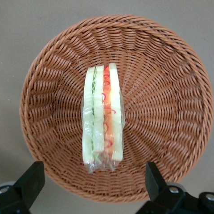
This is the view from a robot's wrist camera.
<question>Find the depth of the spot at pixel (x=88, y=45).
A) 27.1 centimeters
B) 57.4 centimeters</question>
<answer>A)</answer>
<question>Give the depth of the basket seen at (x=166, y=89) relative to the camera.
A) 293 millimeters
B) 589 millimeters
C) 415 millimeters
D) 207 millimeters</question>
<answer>A)</answer>
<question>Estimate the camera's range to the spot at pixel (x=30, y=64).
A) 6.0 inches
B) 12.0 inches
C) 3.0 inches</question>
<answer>B)</answer>
